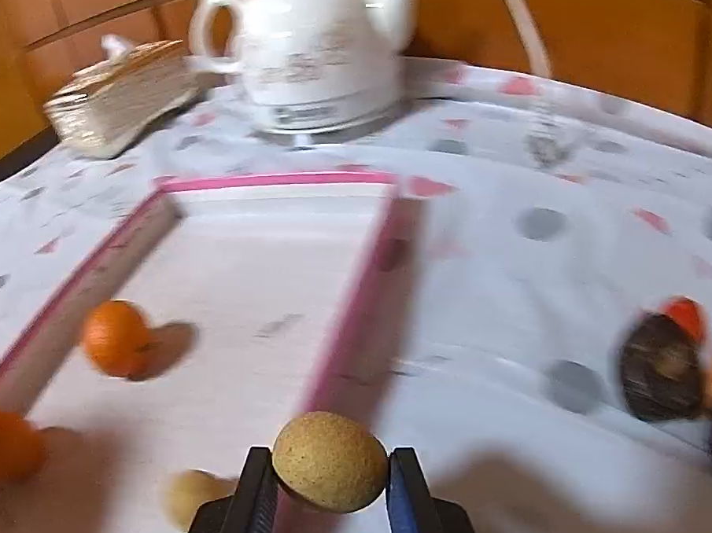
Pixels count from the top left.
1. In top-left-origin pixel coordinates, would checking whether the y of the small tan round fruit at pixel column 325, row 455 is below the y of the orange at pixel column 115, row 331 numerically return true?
No.
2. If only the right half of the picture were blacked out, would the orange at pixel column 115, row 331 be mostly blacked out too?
No.
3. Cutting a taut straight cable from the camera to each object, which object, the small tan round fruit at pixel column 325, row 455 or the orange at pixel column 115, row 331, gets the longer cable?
The orange.
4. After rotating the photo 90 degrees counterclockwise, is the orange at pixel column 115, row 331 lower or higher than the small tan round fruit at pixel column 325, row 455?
Lower.
